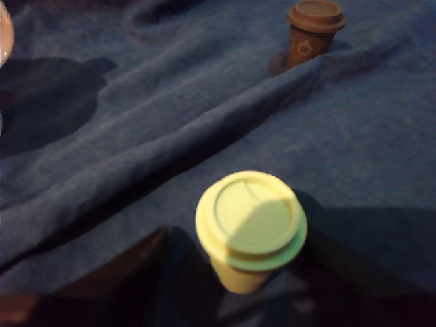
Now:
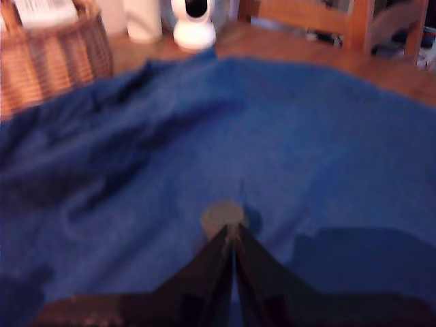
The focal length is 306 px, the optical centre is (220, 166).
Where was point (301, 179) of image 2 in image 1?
[402, 14]
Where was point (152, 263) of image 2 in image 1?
[223, 65]
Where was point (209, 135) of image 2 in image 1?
out of view
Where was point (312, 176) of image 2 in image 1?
[415, 13]
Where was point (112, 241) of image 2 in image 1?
[179, 44]
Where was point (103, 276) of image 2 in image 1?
[169, 69]
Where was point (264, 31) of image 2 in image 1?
out of view
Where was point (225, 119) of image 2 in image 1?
out of view
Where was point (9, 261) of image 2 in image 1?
[72, 47]
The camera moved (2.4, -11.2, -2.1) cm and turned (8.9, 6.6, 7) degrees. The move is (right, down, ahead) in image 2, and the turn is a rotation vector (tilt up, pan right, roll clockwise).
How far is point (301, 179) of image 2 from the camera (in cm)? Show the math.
Same point in image 1: (402, 14)
Lens distortion: small
With the camera's turn undone = (402, 14) rotated by (-8.9, -6.6, -7) degrees = (333, 59)
Disparity in y = 59 - 179 = -120 px
Pixels from centre = 59 - 166 = -107 px
Depth = (focal length * move down - pixels from centre * move ahead) / disparity = (306 * (-11.2) - (-107) * (-2.1)) / (-120) = (-3427.2 - 224.7) / (-120) = -3651.9 / (-120) = 30.4 cm
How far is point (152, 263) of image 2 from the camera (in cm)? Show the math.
Same point in image 1: (223, 65)
Lens distortion: small
With the camera's turn undone = (223, 65) rotated by (-8.9, -6.6, -7) degrees = (179, 117)
Disparity in y = 117 - 263 = -146 px
Pixels from centre = 117 - 166 = -49 px
Depth = (focal length * move down - pixels from centre * move ahead) / disparity = (306 * (-11.2) - (-49) * (-2.1)) / (-146) = (-3427.2 - 102.9) / (-146) = -3530.1 / (-146) = 24.2 cm
